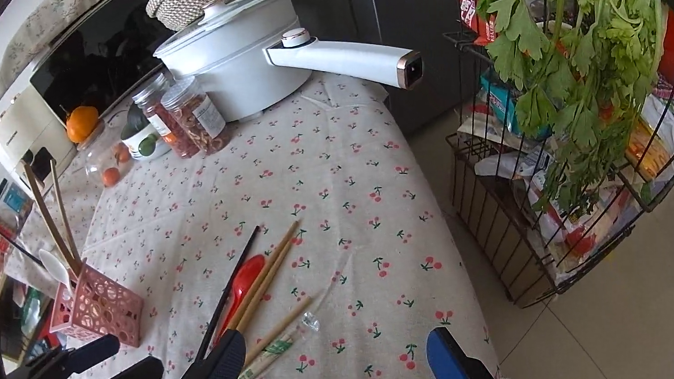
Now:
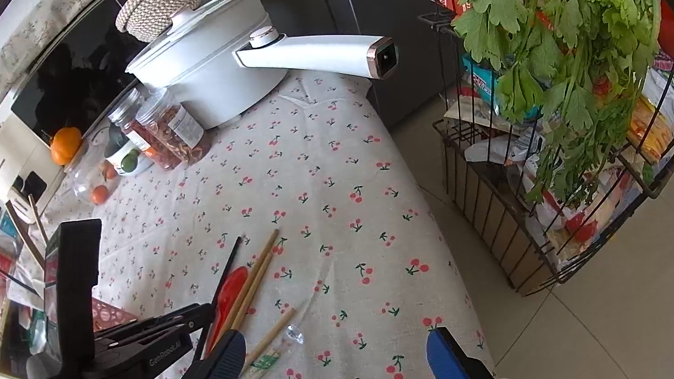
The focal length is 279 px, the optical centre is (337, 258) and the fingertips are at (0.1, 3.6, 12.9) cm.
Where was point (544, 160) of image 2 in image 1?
[551, 173]
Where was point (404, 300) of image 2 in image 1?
[418, 294]
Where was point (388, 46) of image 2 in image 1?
[416, 59]
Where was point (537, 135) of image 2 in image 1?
[544, 153]
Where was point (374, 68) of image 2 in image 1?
[402, 79]
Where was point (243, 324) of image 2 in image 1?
[257, 310]
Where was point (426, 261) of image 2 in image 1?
[439, 259]
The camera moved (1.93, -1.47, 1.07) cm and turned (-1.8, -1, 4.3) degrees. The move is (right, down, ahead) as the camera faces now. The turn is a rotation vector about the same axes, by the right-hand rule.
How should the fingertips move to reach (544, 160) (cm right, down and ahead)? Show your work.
Match in image 1: (551, 173)
Lens distortion: too large to triangulate
Depth ≈ 13.8 cm
Right of the camera ≈ 13.6 cm
Down from the camera ≈ -6.5 cm
From the fingertips = (right, down, depth) - fingertips = (13.6, -6.5, 13.8) - (0.1, 3.6, 12.9) = (13.5, -10.1, 0.9) cm
Is that point where the fingertips would close? no
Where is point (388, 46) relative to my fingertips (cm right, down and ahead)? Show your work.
Match in image 1: (416, 59)
Lens distortion: too large to triangulate
Depth ≈ 18.7 cm
Right of the camera ≈ 4.4 cm
Down from the camera ≈ -18.5 cm
From the fingertips = (right, down, depth) - fingertips = (4.4, -18.5, 18.7) - (0.1, 3.6, 12.9) = (4.3, -22.1, 5.8) cm
Is that point where the fingertips would close? no
